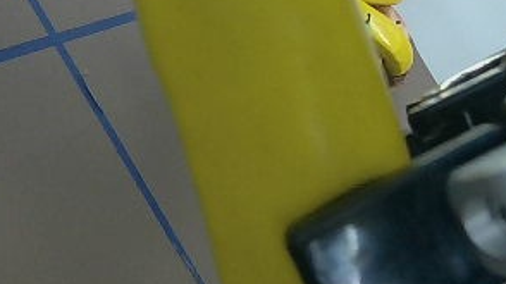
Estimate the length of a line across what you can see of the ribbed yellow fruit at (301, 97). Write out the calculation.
True size ≈ 3.8 cm
Edges: (177, 124), (383, 80)
Size in the image = sqrt((383 - 177)^2 + (124 - 80)^2) = 211 px
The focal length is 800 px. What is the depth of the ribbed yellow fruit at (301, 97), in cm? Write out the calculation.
Distance from the camera = focal length * true size / size in the image = 800 * 3.8 / 211 = 14.4 cm
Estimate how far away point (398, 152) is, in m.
0.142
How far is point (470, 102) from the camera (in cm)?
19.5
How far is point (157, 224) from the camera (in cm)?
68.5
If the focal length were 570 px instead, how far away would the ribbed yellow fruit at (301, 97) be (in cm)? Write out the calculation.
Distance from the camera = focal length * true size / size in the image = 570 * 3.8 / 211 = 10.3 cm
